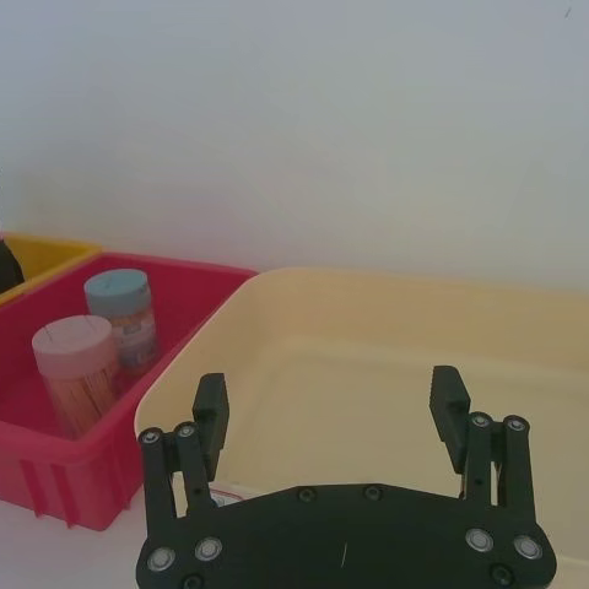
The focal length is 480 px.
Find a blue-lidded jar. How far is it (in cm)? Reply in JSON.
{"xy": [118, 295], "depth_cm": 36.9}
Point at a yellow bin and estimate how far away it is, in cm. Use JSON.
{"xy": [44, 258], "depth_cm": 51.1}
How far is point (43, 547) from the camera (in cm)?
26.8
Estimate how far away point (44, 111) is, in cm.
48.2
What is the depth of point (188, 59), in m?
0.419
